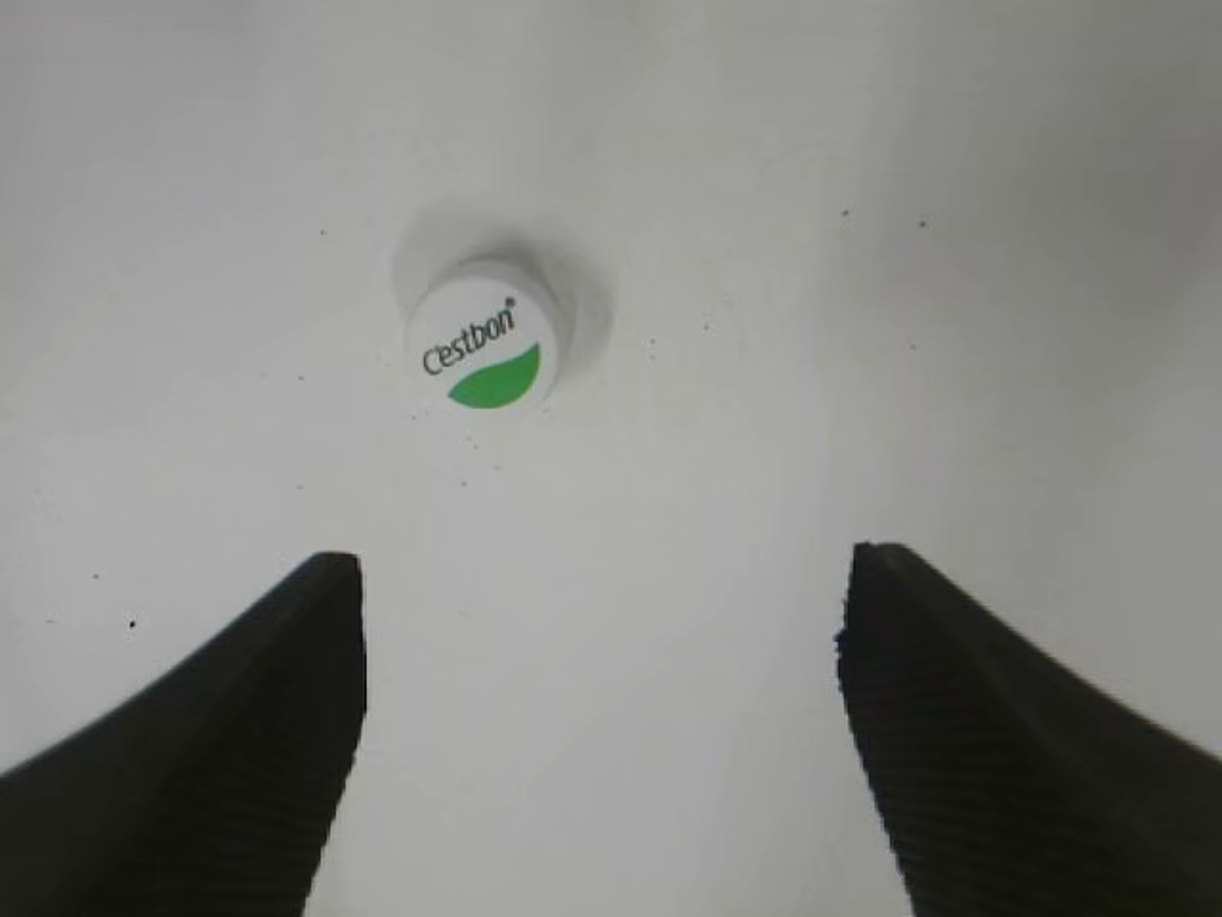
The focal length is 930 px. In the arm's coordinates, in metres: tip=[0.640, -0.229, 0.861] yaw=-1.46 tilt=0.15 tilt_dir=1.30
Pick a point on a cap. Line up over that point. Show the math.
Cap: at (489, 342)
Going straight down, the gripper lands at: (649, 420)
Error right in the image ≈ -0.029 m
Error up in the image ≈ 0.018 m
Image right, in the arm's axes = (cos(yaw), sin(yaw)) = (cos(-1.46), sin(-1.46)) = (0.111, -0.994)
Image up, in the arm's axes = (-sin(yaw), cos(yaw)) = (0.994, 0.111)
Move = error right * image right + error up * image up = -0.029 * (0.111, -0.994) + 0.018 * (0.994, 0.111) = (0.015, 0.031) m
Goal = tip + move = (0.640, -0.229) + (0.015, 0.031) = (0.655, -0.198) m
Distance to move = sqrt(0.015^2 + 0.031^2) = 0.034 m
Lined up already (within 0.02 m)? 0.034 >= 0.02, so no
